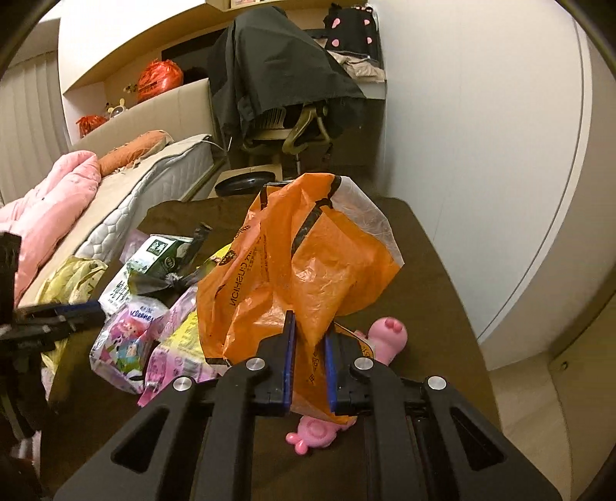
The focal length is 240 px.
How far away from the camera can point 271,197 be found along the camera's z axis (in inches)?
4.47

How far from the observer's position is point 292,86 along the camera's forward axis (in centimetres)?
74.7

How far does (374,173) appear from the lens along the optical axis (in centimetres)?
152.2

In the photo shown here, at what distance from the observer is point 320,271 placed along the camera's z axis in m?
0.10

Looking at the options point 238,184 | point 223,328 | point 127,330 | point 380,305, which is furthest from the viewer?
point 238,184

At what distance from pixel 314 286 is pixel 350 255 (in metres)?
0.02

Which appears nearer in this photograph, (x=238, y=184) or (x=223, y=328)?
(x=223, y=328)

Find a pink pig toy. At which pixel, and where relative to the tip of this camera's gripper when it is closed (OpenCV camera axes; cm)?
(385, 339), offset (6.7, 3.5, 6.6)

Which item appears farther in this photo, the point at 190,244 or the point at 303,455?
the point at 190,244

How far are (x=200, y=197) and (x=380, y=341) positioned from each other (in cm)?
108.2

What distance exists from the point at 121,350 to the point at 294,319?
7.83 inches

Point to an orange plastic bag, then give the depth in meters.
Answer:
(303,262), 0.105 meters

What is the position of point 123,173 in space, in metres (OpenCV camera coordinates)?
(-0.874, -0.404, 0.817)

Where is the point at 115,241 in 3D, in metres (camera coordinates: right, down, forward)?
(-0.520, -0.047, 0.487)

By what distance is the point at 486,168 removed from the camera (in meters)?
0.38

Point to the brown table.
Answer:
(423,269)

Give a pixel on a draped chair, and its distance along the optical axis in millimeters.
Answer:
[285, 100], 779 millimeters

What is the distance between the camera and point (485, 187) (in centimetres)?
39.8

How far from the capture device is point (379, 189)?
4.700 feet

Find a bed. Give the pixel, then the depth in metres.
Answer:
(115, 200), 0.537 metres

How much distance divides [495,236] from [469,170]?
18.1 cm

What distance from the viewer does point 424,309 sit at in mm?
251
